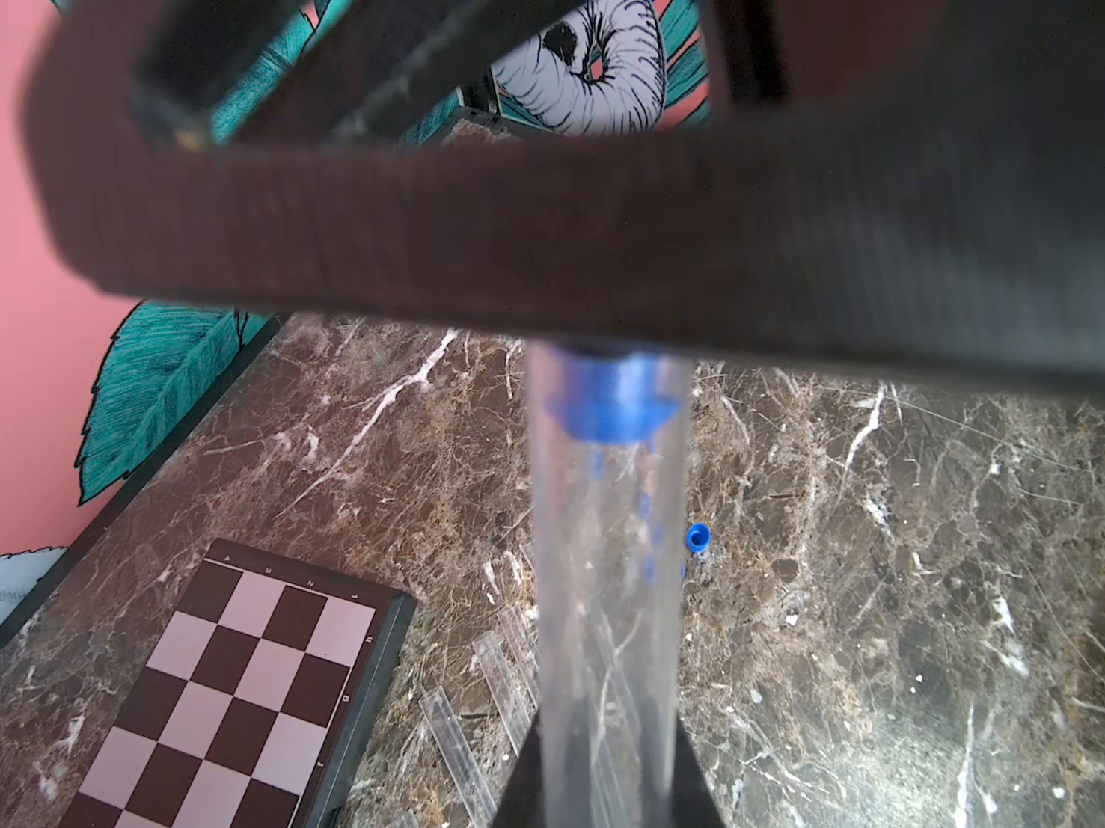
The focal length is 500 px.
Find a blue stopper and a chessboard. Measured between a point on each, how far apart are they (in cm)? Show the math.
Blue stopper: pixel (699, 534), depth ~ 34.8 cm
Chessboard: pixel (210, 796), depth ~ 28.1 cm
Offset across the image ~ 31.3 cm
Depth offset = 34.8 - 28.1 = 6.7 cm
Distance = sqrt(offset across the image**2 + depth offset**2) = sqrt(31.3**2 + 6.7**2) = 32.0 cm
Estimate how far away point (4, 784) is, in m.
0.314
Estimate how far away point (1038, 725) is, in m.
0.300
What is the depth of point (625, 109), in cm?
56.0
